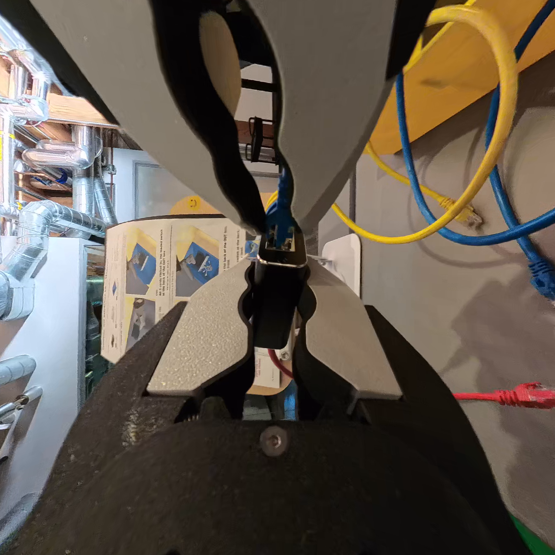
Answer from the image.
I want the depth gap: how far behind the surface at (228, 184) is the surface at (126, 250)?
Options: 0.23 m | 0.09 m | 0.38 m | 0.14 m
Answer: 0.38 m
What's the z-distance of the surface at (19, 242) from the camera?
Options: 20.78 m | 4.47 m | 2.07 m | 9.63 m
Answer: 2.07 m
Could you work out the distance between the surface at (228, 184) and the surface at (178, 193)?
Options: 2.34 m | 1.26 m | 4.36 m | 8.14 m
Answer: 4.36 m
distance from camera to the surface at (178, 193)?
Options: 7.49 m | 27.93 m | 14.46 m | 3.88 m
Answer: 3.88 m
Would the surface at (75, 187) be more than 7 m from the camera in this shot?
Options: No | Yes
Answer: No
Tell me the distance between the camera and the surface at (10, 229).
Options: 2.19 m | 1.47 m
Answer: 2.19 m
